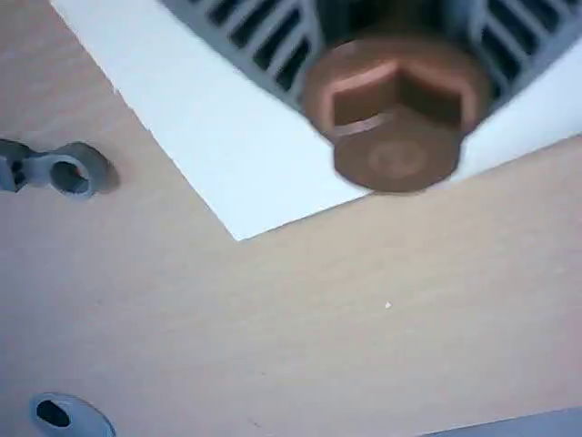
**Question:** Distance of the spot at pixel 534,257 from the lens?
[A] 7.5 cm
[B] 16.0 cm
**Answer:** [B]

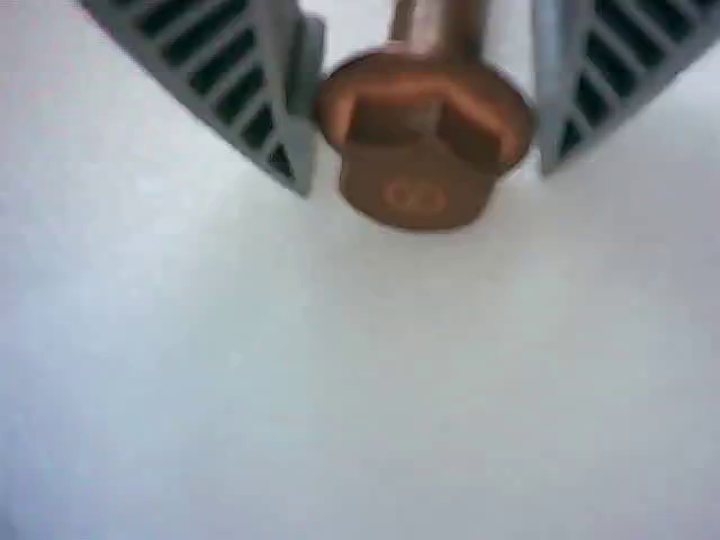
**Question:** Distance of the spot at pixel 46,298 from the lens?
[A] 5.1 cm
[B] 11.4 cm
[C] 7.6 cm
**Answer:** [B]

